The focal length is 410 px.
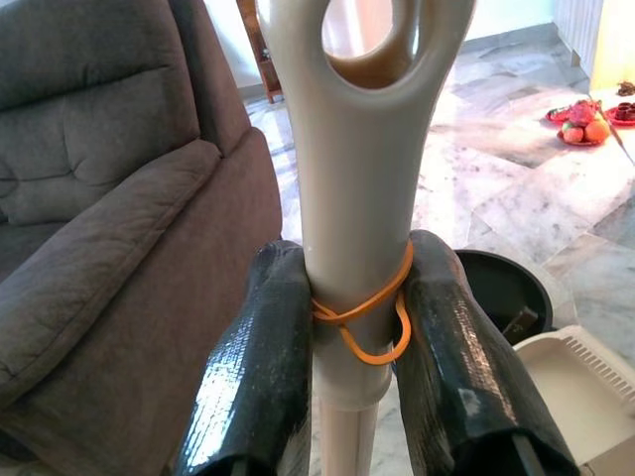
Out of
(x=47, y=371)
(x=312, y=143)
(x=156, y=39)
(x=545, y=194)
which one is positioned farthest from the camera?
(x=545, y=194)

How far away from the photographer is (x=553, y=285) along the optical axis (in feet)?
3.452

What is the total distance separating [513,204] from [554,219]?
0.460 ft

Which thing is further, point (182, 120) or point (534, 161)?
point (534, 161)

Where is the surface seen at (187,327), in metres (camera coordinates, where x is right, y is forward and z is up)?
(-0.291, 0.881, -0.203)

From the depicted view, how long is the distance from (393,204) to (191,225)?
0.883 metres

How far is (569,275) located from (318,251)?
3.916 ft

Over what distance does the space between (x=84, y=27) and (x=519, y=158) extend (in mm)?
1448

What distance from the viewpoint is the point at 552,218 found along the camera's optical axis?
1249 mm

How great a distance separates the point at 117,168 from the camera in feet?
3.165

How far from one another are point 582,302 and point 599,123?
32.75 inches

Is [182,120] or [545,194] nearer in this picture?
[182,120]

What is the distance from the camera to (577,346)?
547mm

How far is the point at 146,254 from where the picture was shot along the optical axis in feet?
2.630

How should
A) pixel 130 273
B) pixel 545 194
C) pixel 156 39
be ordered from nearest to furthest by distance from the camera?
pixel 130 273, pixel 156 39, pixel 545 194

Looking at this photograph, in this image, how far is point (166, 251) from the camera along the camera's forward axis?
2.768ft

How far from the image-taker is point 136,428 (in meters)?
0.746

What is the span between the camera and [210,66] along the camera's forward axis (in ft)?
3.352

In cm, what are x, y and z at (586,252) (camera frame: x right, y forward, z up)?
(73.5, 110.8, -4.9)

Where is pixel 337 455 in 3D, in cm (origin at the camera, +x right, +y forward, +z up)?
(0.6, 13.4, -7.4)

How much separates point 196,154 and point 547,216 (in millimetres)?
1054

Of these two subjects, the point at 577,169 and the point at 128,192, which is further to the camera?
the point at 577,169

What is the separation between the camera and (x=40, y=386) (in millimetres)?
588
